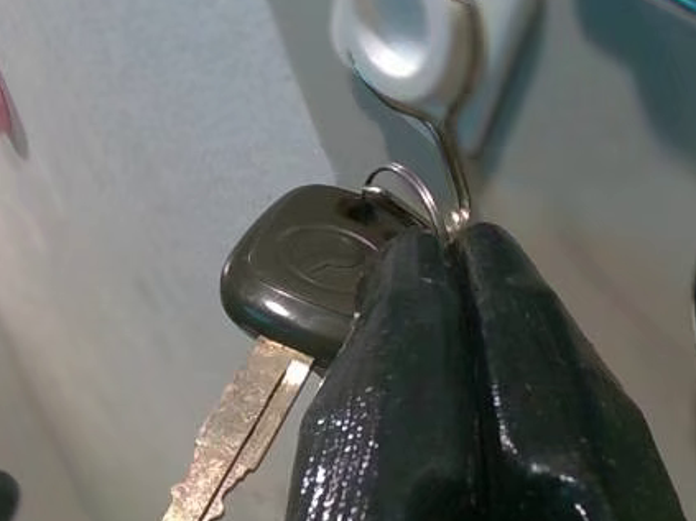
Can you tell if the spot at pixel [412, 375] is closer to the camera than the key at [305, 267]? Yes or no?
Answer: yes
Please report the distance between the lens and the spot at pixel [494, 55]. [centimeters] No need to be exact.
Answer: about 10 cm
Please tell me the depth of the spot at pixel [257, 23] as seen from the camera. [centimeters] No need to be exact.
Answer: about 17 cm
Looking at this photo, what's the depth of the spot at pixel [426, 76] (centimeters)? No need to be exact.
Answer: about 11 cm
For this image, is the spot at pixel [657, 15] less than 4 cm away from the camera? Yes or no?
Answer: no
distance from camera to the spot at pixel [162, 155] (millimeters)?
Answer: about 266 mm
